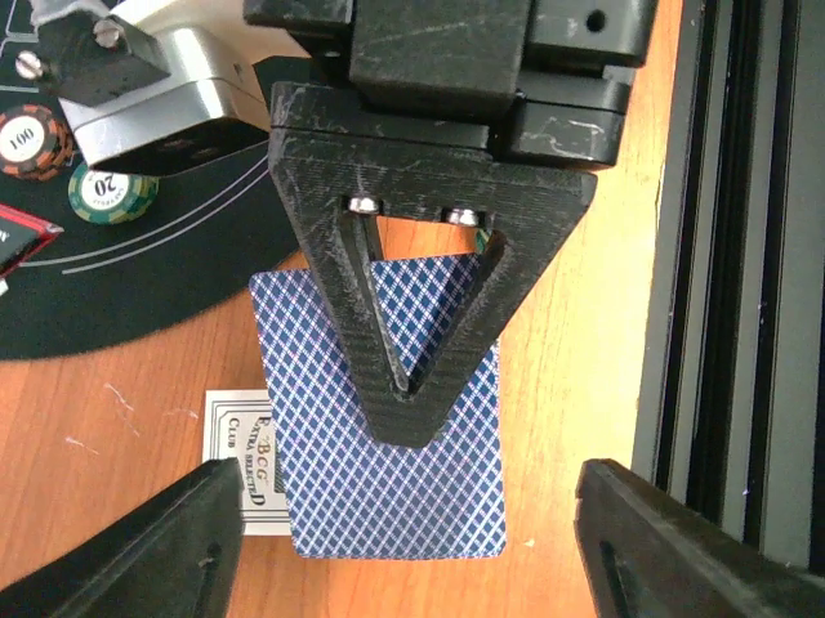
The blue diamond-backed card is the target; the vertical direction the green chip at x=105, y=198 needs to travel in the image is down.
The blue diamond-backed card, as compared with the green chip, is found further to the right in the image.
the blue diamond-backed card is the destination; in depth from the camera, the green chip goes closer
